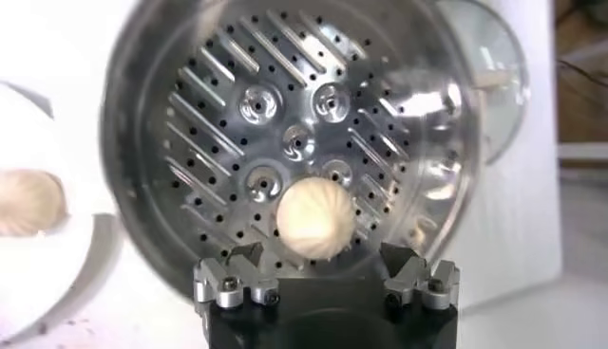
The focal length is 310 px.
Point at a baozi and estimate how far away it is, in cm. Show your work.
Location: (315, 218)
Edge pixels: (298, 255), (334, 182)
Size in the image = √((334 - 298)² + (255 - 182)²) = 81 px
Physical size ≈ 7.2 cm
Depth = focal length · physical size / size in the image = 310 · 7.2 / 81 = 27.6 cm
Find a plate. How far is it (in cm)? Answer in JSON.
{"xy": [56, 274], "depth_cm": 35.7}
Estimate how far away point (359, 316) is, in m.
0.14
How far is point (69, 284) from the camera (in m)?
0.36
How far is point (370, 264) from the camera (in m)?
0.33
